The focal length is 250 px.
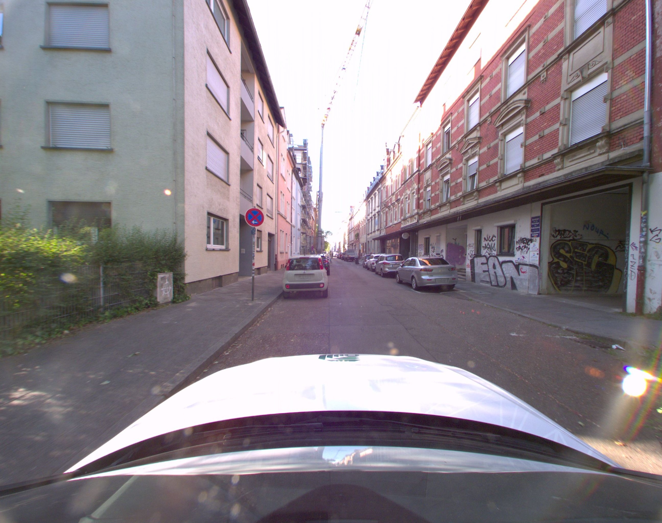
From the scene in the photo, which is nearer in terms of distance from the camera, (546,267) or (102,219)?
(102,219)

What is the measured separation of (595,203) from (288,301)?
38.1 feet

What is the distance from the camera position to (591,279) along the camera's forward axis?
9147 millimetres

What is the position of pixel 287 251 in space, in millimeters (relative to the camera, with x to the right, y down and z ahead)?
(-5159, -939, 26872)

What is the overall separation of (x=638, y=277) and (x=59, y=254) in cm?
1215

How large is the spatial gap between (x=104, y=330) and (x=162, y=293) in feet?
6.59

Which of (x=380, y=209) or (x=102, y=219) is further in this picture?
(x=380, y=209)

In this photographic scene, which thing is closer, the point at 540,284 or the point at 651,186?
the point at 651,186

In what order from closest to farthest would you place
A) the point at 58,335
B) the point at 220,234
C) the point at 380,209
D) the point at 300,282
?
the point at 58,335
the point at 300,282
the point at 220,234
the point at 380,209

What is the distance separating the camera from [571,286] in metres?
9.14

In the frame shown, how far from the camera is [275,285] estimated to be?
441 inches

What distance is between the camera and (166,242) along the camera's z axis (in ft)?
23.5

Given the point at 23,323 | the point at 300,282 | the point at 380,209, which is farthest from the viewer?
the point at 380,209

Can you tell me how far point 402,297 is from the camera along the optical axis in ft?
28.6

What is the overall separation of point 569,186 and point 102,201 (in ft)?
44.4

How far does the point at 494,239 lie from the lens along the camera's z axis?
11510 millimetres

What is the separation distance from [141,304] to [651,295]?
12.1 m

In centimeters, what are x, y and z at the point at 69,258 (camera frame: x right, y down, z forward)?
(-447, -3, 416)

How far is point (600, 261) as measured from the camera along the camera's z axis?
9.10 m

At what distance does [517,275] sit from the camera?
1011cm

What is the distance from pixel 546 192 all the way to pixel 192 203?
11159 mm

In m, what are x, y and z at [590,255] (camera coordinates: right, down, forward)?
(9.37, -0.16, 9.09)

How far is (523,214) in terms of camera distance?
9821 mm
